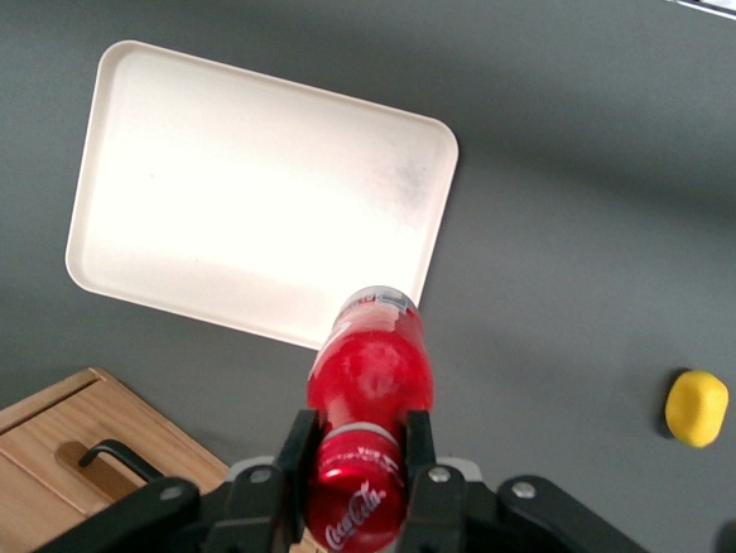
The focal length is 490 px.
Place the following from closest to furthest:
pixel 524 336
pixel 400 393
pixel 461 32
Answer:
1. pixel 400 393
2. pixel 461 32
3. pixel 524 336

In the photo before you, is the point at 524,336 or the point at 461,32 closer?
the point at 461,32

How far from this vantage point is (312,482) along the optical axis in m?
0.13

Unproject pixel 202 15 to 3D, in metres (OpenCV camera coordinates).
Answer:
(-0.171, -0.270, 0.502)

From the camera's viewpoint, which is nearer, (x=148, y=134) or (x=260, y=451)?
(x=148, y=134)

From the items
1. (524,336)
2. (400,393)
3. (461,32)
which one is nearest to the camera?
(400,393)

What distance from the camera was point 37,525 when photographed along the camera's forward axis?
372 mm

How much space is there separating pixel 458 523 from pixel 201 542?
4.4cm

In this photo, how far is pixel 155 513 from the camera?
98 mm

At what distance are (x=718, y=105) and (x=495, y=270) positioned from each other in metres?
0.29

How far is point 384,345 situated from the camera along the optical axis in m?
0.18

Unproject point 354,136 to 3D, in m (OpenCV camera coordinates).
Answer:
(-0.014, -0.147, 0.512)

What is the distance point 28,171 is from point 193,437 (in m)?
0.34

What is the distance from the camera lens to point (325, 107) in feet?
1.67

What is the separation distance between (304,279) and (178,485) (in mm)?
431

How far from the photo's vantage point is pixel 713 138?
49.7cm

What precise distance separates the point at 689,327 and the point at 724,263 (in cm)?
7.9

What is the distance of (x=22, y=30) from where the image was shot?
513mm

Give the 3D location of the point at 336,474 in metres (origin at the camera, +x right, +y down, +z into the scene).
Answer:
(-0.008, 0.049, 0.122)

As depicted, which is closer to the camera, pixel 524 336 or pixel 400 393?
pixel 400 393

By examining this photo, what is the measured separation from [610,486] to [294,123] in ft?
1.78

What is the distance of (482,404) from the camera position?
1.795 feet

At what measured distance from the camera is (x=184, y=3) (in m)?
0.50
